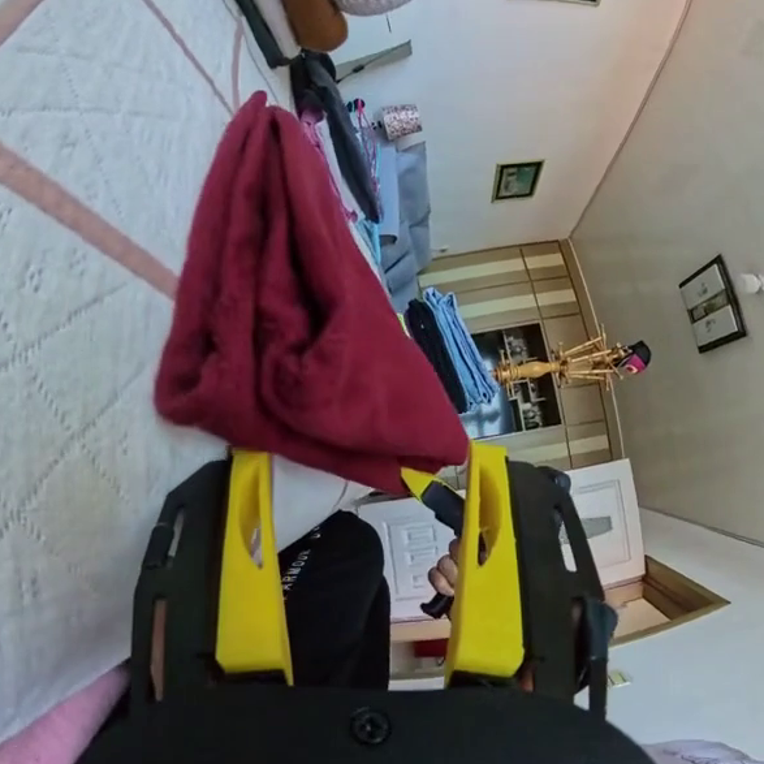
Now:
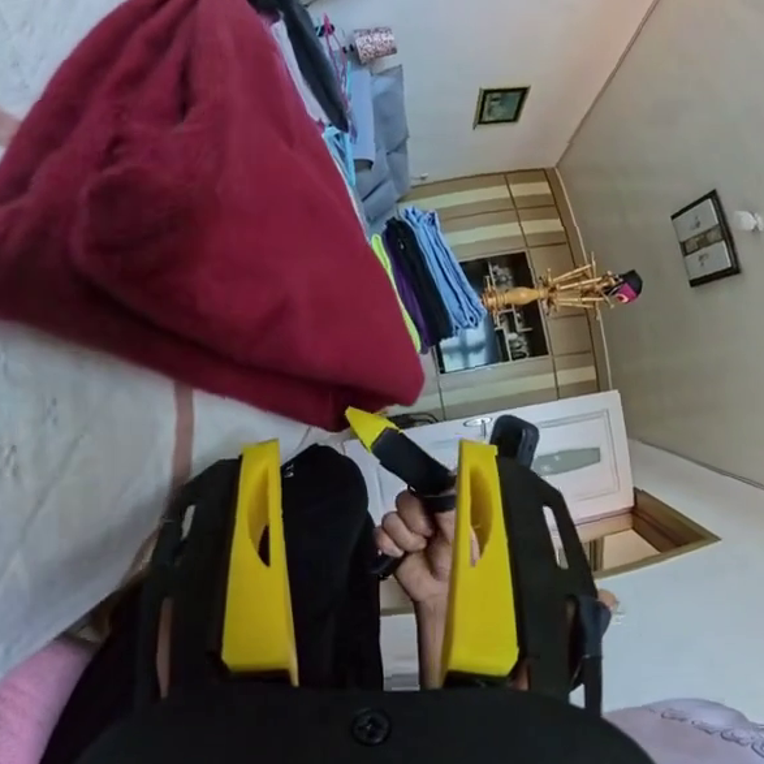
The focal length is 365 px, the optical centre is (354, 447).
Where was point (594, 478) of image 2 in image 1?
[605, 547]
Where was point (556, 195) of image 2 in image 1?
[569, 267]
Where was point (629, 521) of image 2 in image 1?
[640, 589]
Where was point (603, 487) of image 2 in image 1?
[614, 556]
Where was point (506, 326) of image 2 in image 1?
[521, 396]
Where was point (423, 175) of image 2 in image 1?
[443, 247]
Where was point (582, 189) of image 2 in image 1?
[594, 259]
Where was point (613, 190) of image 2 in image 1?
[624, 261]
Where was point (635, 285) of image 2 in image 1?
[644, 356]
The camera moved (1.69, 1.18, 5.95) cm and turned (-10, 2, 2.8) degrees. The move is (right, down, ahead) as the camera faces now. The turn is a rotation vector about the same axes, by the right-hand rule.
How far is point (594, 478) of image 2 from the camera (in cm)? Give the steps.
In image 1: (605, 547)
Lens distortion: too large to triangulate
Depth ≈ 260.9 cm
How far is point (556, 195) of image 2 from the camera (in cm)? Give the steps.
In image 1: (569, 267)
Lens distortion: too large to triangulate
Depth ≈ 367.5 cm
